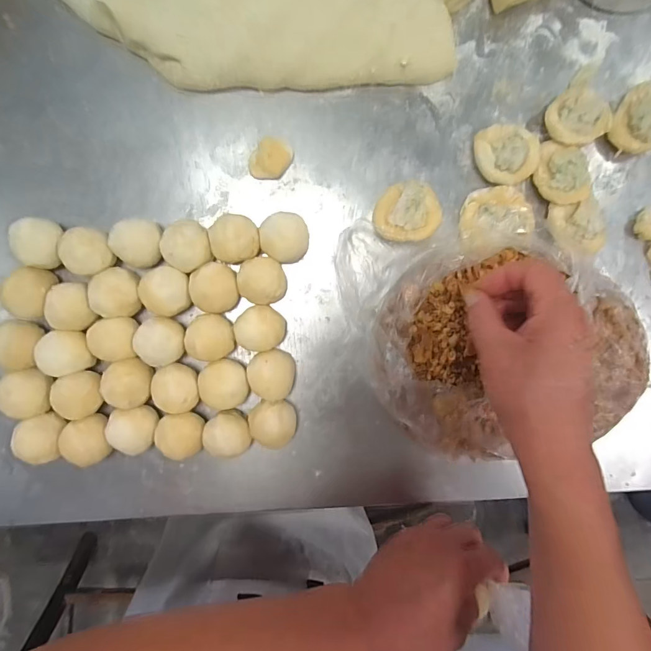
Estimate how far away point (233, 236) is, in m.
0.330
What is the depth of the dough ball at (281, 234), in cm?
35.2
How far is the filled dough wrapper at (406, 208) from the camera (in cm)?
35.7
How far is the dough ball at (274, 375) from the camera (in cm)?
35.7
